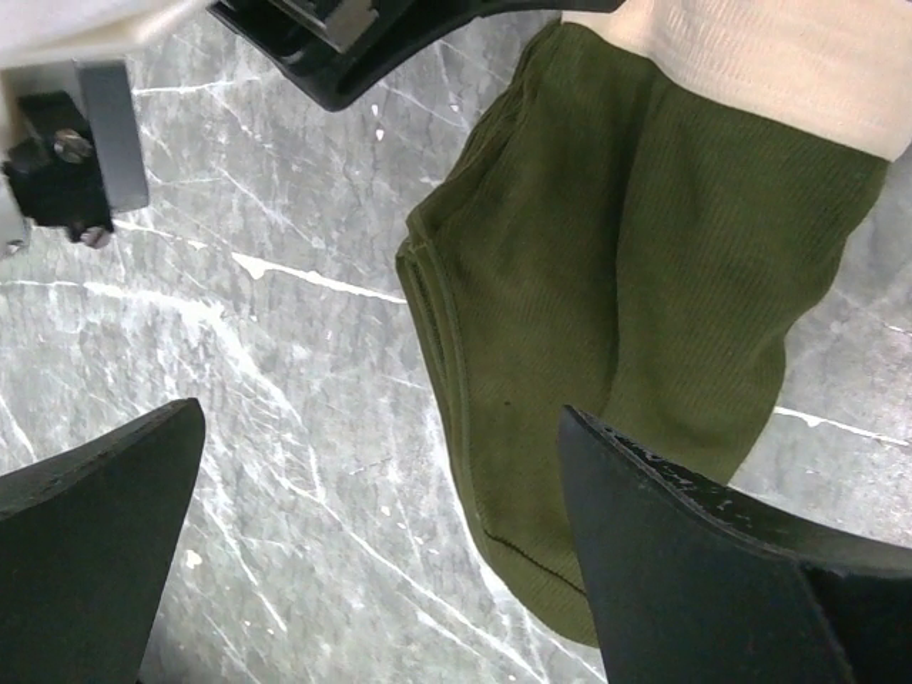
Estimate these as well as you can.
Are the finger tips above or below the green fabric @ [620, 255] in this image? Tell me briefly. In the image, the finger tips are below the green fabric @ [620, 255].
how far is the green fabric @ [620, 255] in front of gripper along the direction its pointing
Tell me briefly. I'd say 0.079 m.
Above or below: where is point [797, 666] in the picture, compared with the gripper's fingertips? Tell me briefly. Point [797, 666] appears below the gripper's fingertips in the picture.
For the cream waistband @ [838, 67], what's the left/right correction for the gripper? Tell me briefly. Roughly 0.127 m to the right for the cream waistband @ [838, 67].
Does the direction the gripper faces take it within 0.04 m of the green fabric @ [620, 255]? no
